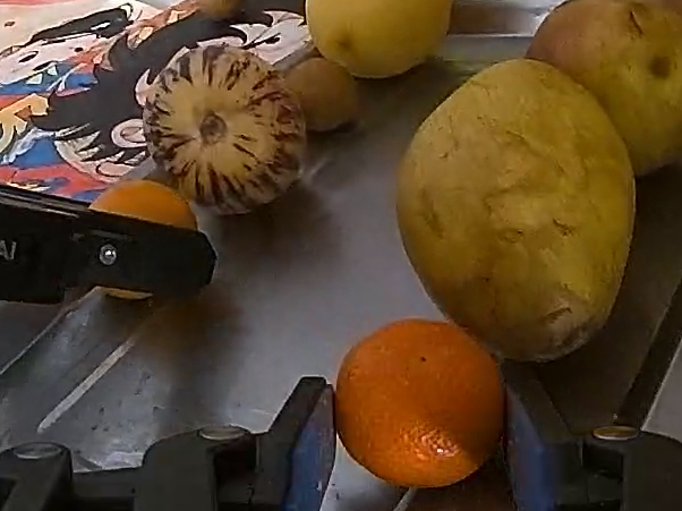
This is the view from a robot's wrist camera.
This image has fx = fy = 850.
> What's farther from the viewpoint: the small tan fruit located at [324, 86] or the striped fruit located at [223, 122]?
The small tan fruit
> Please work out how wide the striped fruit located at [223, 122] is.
Around 1.7 inches
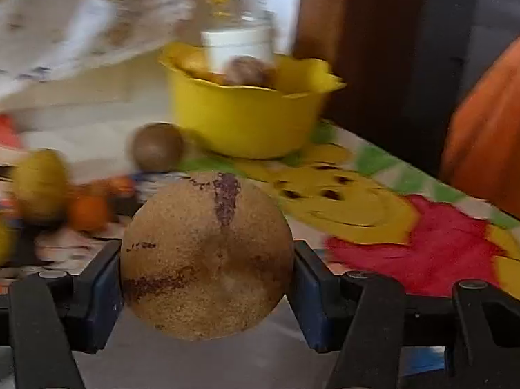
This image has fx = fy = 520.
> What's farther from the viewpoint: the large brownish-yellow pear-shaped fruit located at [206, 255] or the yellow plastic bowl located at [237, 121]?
The yellow plastic bowl
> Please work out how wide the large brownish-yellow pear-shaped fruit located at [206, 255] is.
Around 1.6 inches
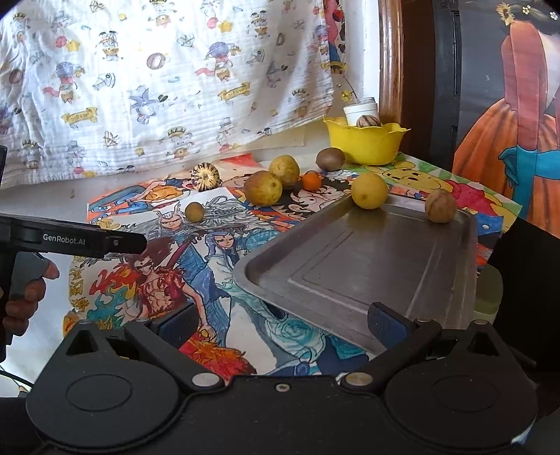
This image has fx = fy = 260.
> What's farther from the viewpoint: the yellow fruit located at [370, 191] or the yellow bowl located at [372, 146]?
The yellow bowl
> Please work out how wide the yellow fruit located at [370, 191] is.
Around 2.1 inches
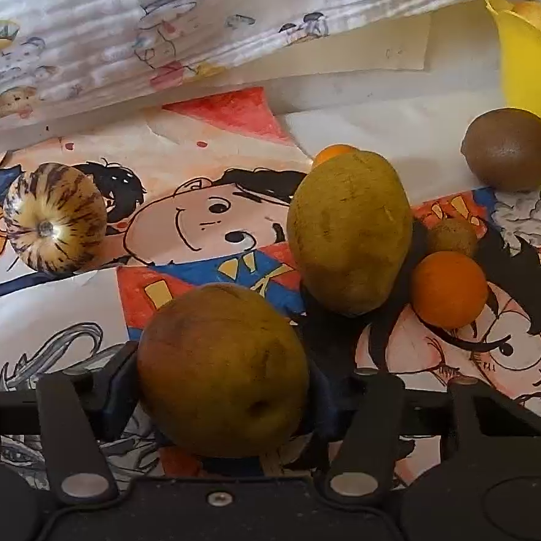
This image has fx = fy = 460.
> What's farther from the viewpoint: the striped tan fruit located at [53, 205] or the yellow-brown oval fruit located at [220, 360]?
The striped tan fruit
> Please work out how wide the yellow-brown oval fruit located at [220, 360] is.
Around 1.7 inches
